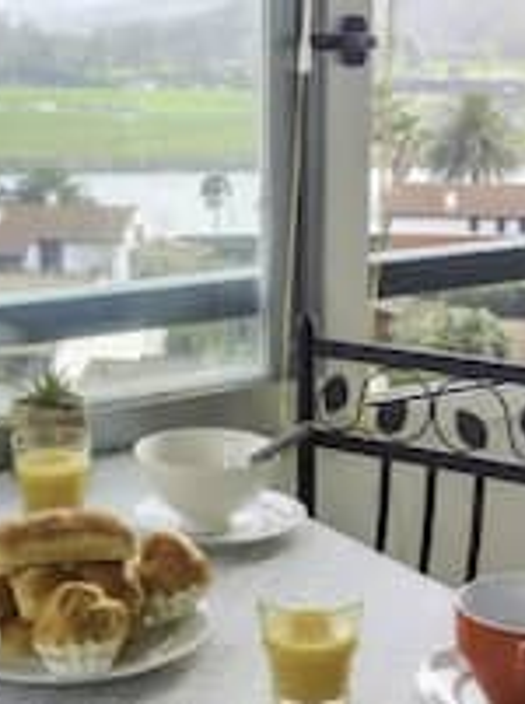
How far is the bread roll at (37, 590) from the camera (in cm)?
123.0
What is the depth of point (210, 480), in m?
1.549
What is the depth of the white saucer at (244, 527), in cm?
160.6
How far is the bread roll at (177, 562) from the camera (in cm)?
127.4
